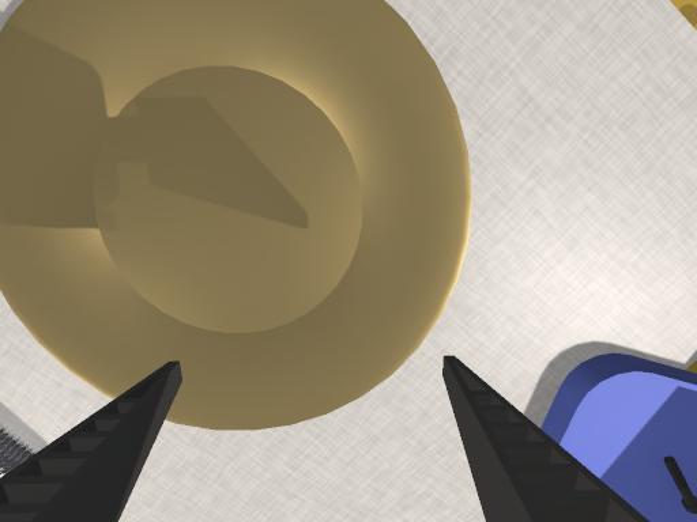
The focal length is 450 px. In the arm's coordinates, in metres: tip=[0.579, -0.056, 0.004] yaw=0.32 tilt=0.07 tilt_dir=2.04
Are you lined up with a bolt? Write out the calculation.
Bolt: pixel (681, 484)
Where the gripper would land: (325, 285)
Gap right in the picture ≈ 0.171 m
Gap up in the picture ≈ -0.104 m
Picture right, in the arm's axes = (cos(yaw), sin(yaw)) = (cos(0.32), sin(0.32)) = (0.949, 0.315)
Picture up, in the arm's axes = (-sin(yaw), cos(yaw)) = (-0.315, 0.949)
Move = gap right × picture right + gap up × picture up = 0.171 × (0.949, 0.315) + (-0.104) × (-0.315, 0.949) = (0.195, -0.045) m
Target = tip + move = (0.579, -0.056) + (0.195, -0.045) = (0.774, -0.101) m
Distance to move = √(0.195² + (-0.045)²) = 0.200 m
Lined up (within 0.02 m)? 0.200 ≥ 0.02, so no
